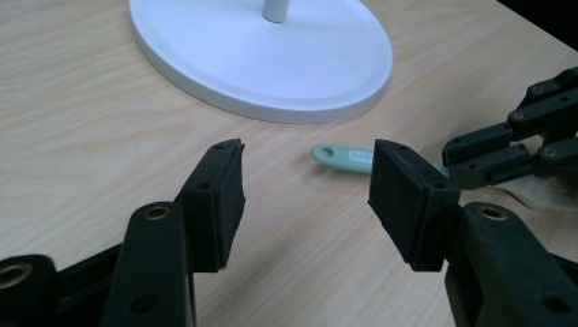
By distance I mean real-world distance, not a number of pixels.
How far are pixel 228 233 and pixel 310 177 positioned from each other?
9.4cm

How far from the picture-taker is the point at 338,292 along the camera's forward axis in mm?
141

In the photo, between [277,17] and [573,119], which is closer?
[573,119]

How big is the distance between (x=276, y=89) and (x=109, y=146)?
10.2 centimetres

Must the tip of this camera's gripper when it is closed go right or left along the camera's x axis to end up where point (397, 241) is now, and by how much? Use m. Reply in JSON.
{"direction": "right", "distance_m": 0.023}

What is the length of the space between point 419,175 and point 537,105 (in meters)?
0.152

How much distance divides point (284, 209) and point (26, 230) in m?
0.113

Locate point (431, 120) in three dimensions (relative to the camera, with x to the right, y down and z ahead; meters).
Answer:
(0.113, -0.034, 0.234)

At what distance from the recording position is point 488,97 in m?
0.277

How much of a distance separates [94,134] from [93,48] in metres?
0.071

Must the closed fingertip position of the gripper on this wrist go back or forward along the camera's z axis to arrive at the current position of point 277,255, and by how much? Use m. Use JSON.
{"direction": "forward", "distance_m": 0.030}

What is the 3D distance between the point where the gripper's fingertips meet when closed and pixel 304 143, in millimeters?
77

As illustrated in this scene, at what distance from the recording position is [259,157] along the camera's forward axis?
0.567 feet

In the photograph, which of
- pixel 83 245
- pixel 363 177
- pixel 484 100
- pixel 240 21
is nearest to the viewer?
pixel 83 245

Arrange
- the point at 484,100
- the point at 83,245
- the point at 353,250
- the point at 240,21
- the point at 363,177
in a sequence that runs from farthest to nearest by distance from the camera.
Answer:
1. the point at 484,100
2. the point at 240,21
3. the point at 363,177
4. the point at 353,250
5. the point at 83,245

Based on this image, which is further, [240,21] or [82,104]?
[240,21]

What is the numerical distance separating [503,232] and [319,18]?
0.240 m

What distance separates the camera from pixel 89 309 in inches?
2.47

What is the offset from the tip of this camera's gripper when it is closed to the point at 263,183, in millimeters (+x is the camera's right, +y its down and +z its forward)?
(-23, 3, 51)

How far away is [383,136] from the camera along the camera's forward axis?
8.25 inches

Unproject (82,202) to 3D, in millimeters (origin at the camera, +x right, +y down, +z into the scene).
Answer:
(-95, 18, 135)

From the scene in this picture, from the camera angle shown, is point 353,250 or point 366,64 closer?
point 353,250

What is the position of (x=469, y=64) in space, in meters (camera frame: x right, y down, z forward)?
(0.187, -0.103, 0.304)

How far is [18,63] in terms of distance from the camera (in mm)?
167

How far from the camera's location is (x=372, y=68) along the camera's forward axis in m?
0.235

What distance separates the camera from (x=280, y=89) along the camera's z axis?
19.4cm

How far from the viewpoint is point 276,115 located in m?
0.186
